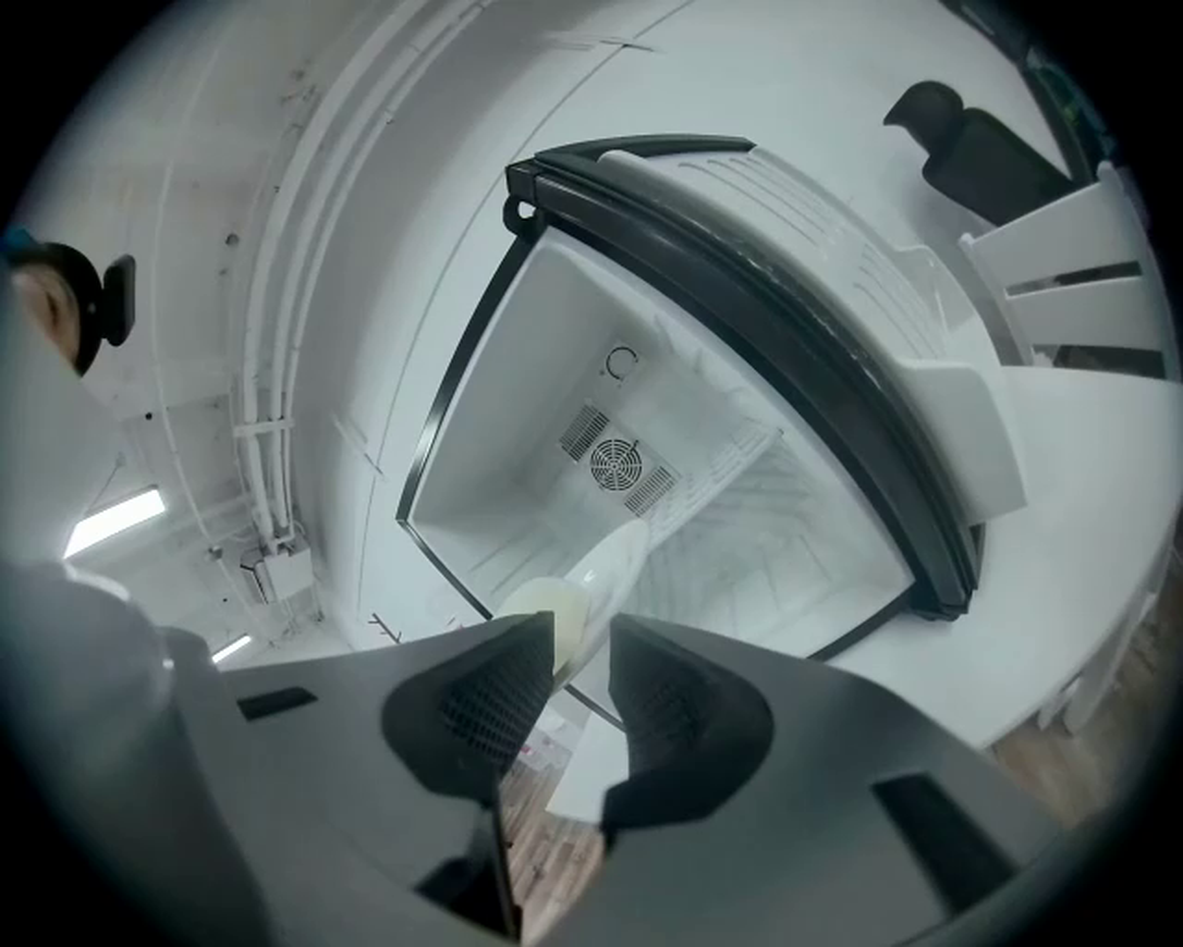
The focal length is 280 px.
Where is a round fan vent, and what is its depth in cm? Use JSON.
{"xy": [614, 461], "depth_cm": 41.9}
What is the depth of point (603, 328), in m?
0.34
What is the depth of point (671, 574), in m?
0.44
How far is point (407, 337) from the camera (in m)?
1.10
